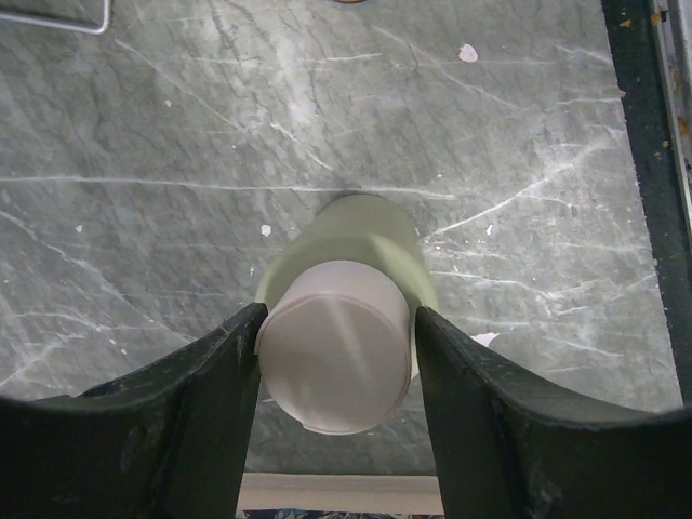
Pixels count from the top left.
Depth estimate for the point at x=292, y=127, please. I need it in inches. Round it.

10 inches

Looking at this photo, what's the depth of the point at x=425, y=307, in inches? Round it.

6 inches

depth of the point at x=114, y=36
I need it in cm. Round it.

25 centimeters

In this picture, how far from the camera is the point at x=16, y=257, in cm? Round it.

30 centimeters

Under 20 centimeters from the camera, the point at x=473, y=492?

Yes

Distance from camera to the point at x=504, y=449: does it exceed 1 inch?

Yes

